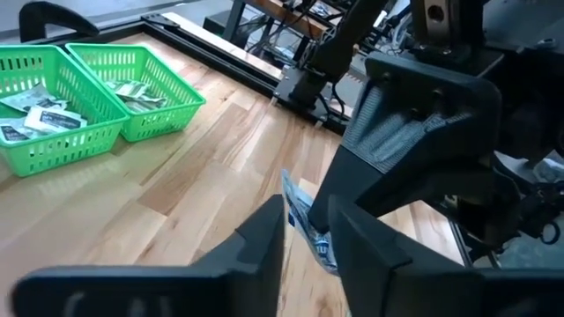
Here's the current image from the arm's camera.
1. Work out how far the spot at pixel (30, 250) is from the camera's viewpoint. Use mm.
It's 236 mm away.
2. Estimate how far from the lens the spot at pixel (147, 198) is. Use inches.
I'd estimate 12.5 in.
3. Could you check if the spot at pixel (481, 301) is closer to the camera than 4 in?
Yes.
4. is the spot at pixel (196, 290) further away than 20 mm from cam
Yes.
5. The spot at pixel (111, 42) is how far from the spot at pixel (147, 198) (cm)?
It comes to 35.8 cm.
